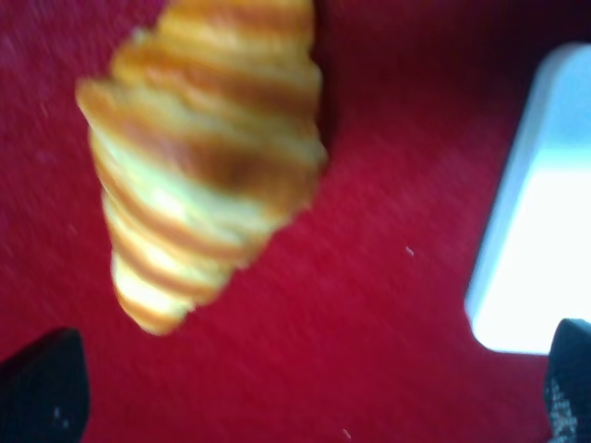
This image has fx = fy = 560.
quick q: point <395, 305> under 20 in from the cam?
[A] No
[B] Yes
B
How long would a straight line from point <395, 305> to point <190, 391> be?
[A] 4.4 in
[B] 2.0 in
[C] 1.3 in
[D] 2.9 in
A
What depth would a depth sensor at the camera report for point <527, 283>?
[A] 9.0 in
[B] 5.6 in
A
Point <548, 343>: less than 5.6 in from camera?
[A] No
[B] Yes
A
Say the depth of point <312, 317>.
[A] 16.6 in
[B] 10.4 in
B
